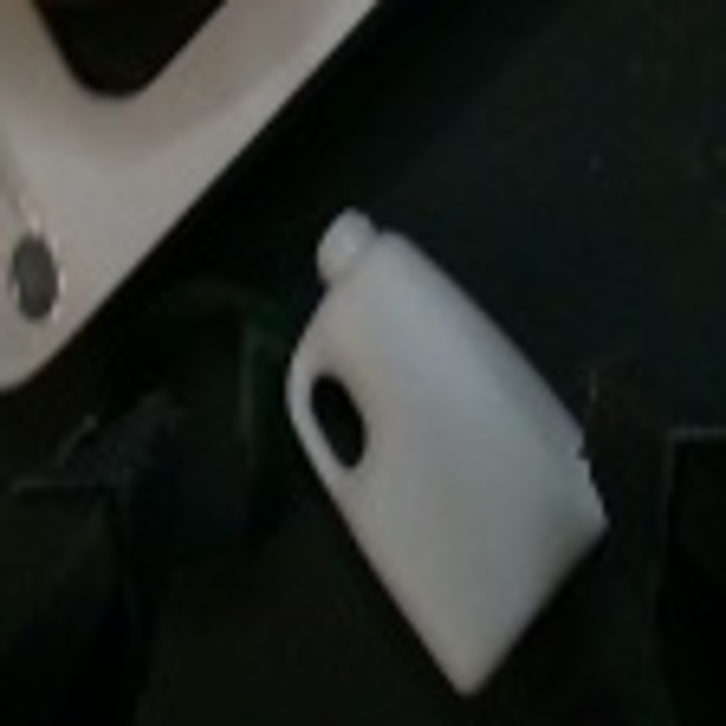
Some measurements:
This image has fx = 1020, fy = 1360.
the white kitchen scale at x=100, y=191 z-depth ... 205 mm
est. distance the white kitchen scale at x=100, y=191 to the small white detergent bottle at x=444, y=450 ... 79 mm
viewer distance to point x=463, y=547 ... 192 mm
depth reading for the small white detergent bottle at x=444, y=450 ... 194 mm
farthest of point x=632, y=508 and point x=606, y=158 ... Point x=606, y=158
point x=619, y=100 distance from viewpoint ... 215 mm
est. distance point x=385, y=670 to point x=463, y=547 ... 37 mm
